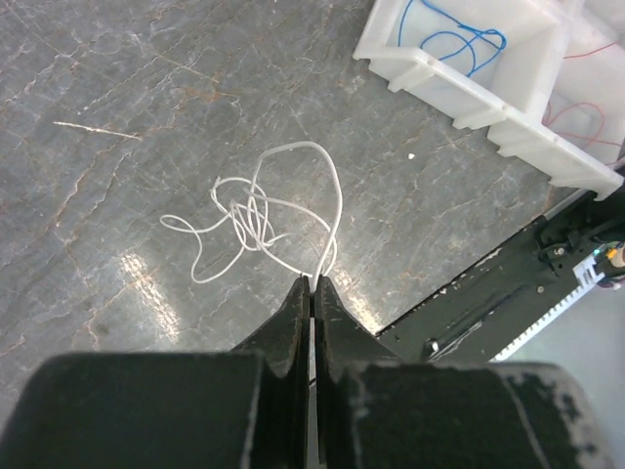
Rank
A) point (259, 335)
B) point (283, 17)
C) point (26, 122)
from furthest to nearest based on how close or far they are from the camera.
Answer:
point (283, 17), point (26, 122), point (259, 335)

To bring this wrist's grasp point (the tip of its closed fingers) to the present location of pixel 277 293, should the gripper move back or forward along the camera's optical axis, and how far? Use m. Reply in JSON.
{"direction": "forward", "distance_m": 0.238}

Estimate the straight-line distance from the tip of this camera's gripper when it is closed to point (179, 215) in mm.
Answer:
246

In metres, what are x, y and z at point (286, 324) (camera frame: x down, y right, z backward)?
(0.023, -0.008, -0.096)

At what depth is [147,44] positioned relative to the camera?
341 millimetres

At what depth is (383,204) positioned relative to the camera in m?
0.418

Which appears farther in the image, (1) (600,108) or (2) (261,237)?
(1) (600,108)

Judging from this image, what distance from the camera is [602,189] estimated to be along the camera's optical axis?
17.63 inches

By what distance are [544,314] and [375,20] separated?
1.335ft

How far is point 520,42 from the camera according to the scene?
41.5 cm

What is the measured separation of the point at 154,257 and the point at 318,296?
27.6 cm

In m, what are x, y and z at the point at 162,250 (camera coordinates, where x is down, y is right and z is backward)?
(0.014, -0.144, -0.353)

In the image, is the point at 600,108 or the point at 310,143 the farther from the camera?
the point at 600,108

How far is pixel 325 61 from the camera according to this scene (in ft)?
1.282

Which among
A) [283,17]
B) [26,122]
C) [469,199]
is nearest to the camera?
[26,122]

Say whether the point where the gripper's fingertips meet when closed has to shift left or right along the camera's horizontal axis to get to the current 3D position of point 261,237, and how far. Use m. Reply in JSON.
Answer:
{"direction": "left", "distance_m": 0.054}

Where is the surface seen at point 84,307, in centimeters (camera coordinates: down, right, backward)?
(6.4, -20.8, -33.6)

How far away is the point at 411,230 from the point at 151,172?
27.4cm

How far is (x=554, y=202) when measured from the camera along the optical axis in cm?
49.0

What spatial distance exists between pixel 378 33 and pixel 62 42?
10.95 inches

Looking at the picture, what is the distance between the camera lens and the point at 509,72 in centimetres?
41.8

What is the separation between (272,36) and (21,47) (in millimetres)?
213

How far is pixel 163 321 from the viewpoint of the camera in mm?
357

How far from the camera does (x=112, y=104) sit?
1.100 ft

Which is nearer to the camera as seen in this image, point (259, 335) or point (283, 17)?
point (259, 335)

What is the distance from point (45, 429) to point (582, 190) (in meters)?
0.605

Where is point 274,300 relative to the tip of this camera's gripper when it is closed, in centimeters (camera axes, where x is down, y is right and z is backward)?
(4.6, -4.2, -23.8)
